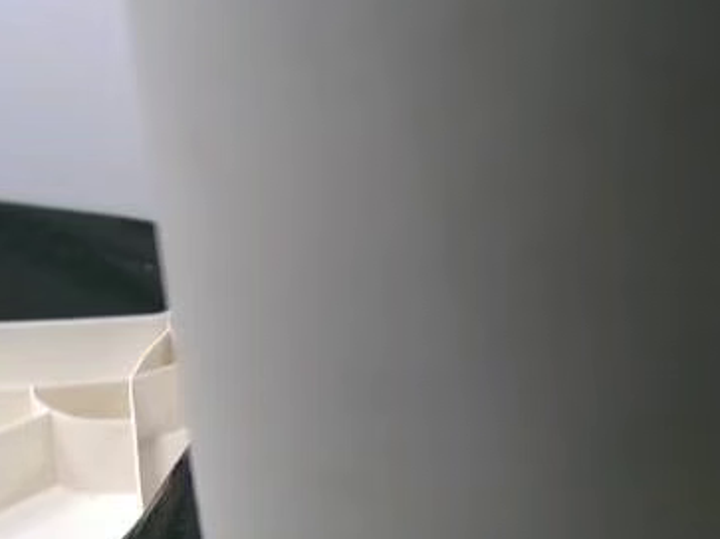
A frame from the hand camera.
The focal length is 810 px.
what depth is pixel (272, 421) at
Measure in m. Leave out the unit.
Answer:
0.059
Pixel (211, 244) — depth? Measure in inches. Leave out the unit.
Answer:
2.3
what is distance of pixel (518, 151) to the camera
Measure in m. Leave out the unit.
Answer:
0.046
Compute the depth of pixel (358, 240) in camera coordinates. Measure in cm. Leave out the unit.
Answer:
5.1
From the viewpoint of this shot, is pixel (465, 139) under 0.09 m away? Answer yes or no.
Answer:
Yes.
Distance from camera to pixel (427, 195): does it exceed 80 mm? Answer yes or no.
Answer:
No.
